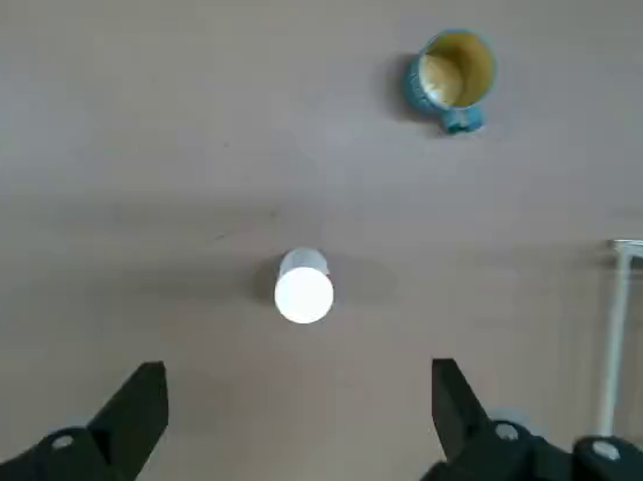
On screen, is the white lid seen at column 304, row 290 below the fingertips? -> No
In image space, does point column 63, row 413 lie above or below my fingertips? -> Below
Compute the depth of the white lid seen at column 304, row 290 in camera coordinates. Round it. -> About 43 centimetres
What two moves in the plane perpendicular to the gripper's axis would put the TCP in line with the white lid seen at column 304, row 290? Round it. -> 1 centimetre to the left, then 6 centimetres down
